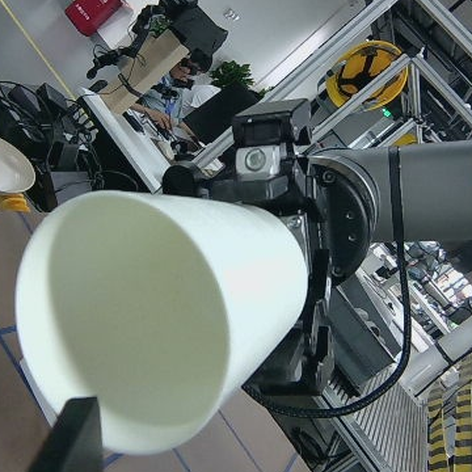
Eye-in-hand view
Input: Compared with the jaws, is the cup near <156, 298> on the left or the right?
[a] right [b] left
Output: [b] left
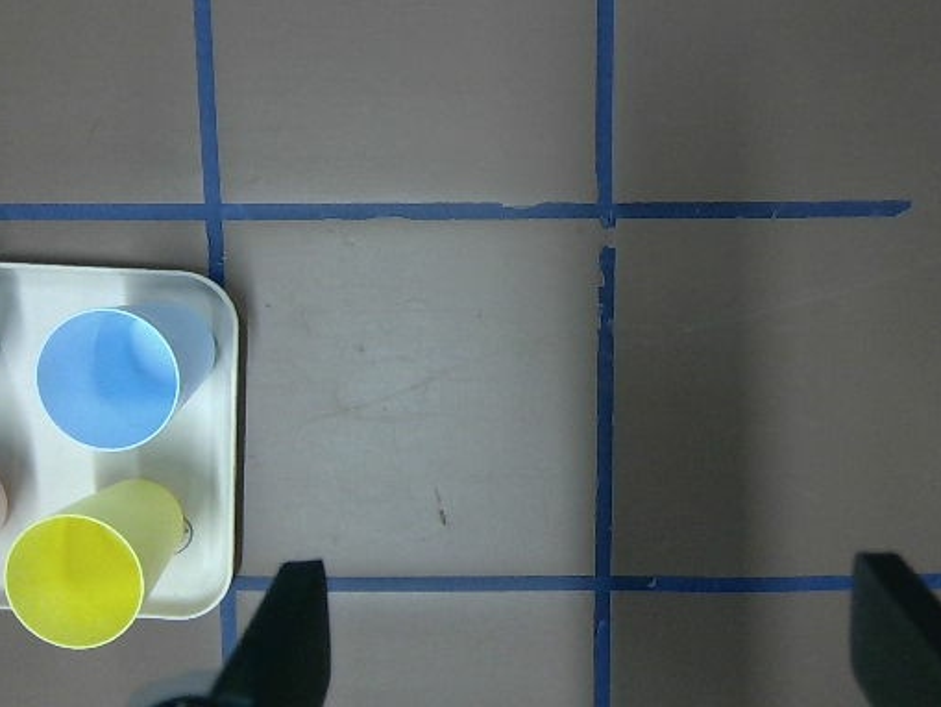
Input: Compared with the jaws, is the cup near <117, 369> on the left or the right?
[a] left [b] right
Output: [a] left
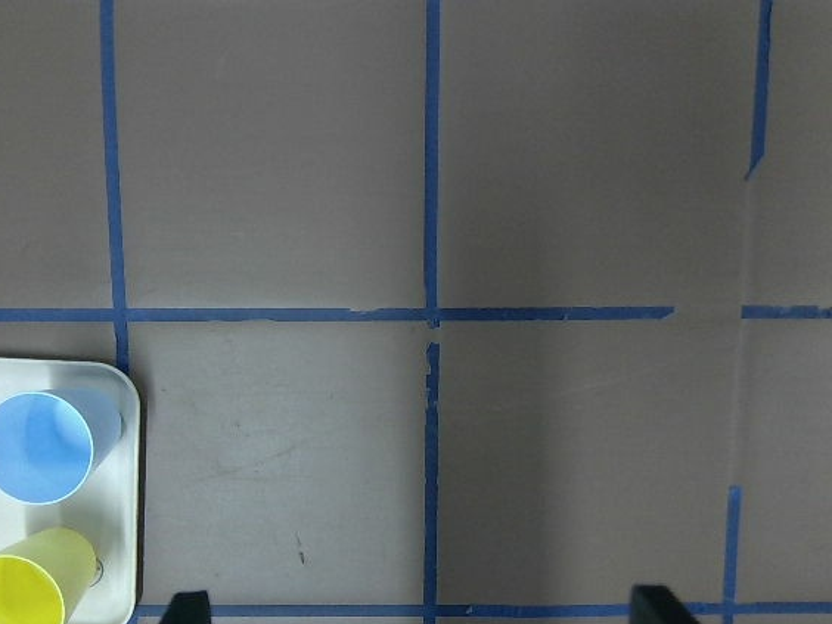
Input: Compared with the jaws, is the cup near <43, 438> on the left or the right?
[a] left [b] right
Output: [a] left
